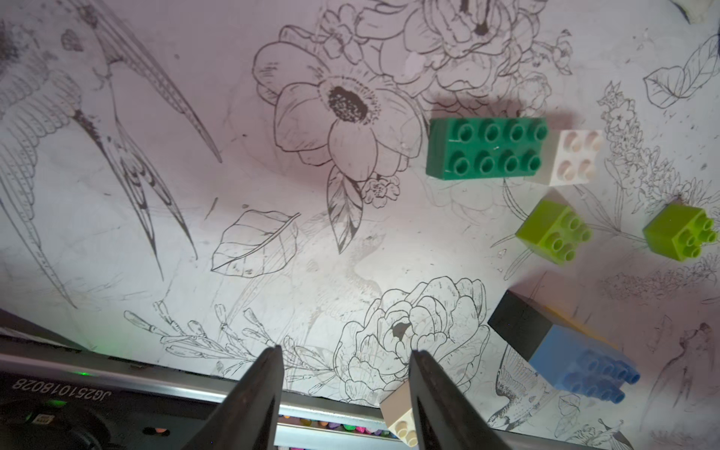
- offset to the lime brick at (553, 230), gripper frame (metres; count right and down and forward as positive): [0.140, -0.005, 0.089]
- jaws-to-small white brick at (571, 147) translation (metres; count right and down and forward as positive): [0.133, -0.057, 0.091]
